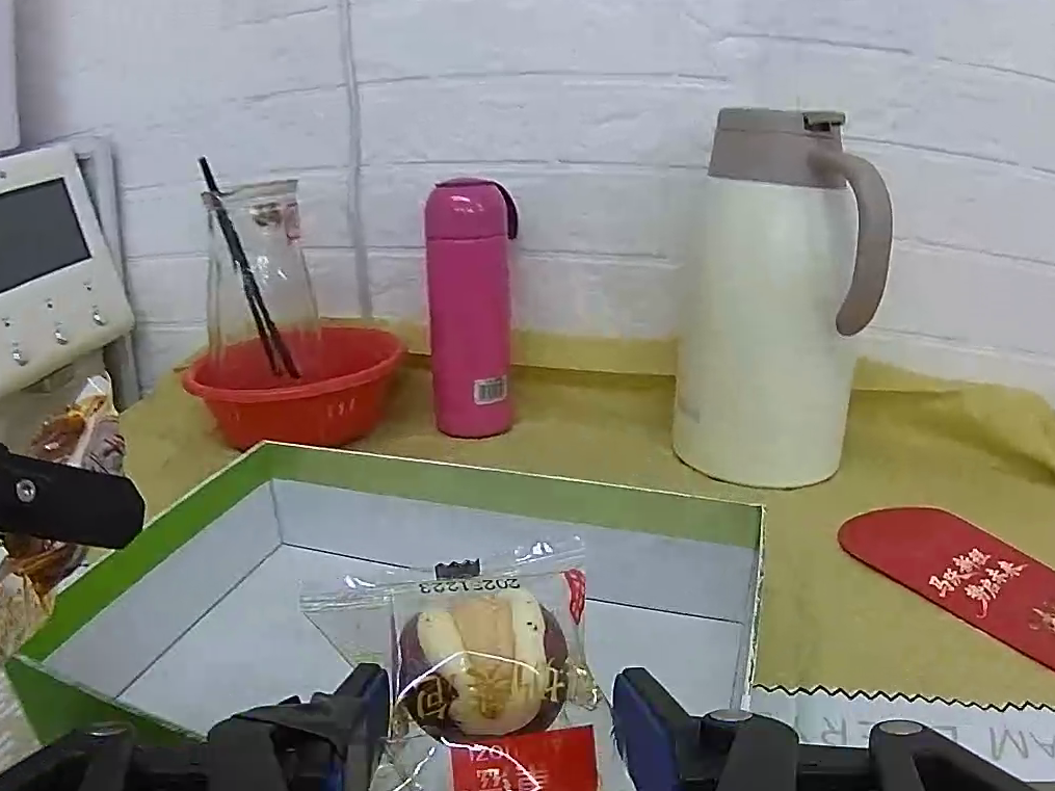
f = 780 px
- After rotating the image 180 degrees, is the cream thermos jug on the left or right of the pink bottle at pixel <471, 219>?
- Left.
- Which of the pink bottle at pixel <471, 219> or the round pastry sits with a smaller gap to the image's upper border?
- The pink bottle.
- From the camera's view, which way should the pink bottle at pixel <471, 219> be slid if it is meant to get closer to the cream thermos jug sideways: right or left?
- Right.
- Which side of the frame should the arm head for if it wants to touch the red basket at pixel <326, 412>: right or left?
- Left.
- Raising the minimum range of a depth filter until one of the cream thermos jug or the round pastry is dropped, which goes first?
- The round pastry.
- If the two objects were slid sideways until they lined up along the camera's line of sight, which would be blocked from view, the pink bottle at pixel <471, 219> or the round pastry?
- The pink bottle.
